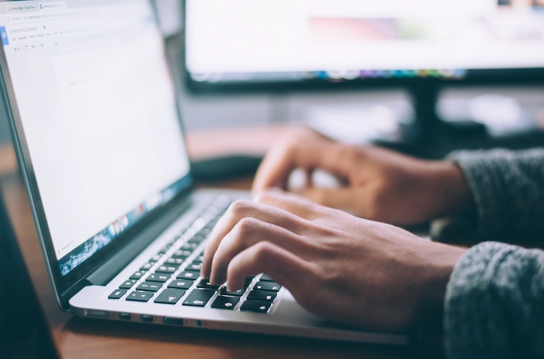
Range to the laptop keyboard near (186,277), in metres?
0.433 m
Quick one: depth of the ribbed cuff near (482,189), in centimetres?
53.0 cm
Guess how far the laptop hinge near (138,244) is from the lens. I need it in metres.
0.491 m
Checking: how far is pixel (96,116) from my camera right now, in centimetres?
48.0 cm
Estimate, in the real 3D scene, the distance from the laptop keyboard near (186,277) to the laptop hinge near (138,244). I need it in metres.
0.074 m
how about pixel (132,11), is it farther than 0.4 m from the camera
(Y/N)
Y
